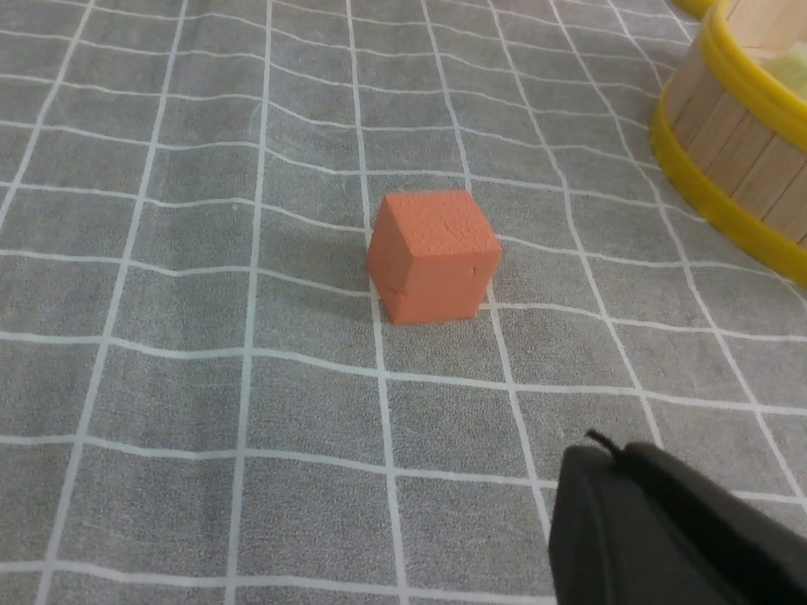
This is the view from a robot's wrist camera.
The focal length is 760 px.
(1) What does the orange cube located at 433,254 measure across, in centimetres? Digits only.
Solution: 5.3
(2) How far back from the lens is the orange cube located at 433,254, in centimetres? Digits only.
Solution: 26.3
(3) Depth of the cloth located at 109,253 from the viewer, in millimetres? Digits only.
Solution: 283
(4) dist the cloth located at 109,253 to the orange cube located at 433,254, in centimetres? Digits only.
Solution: 11.9
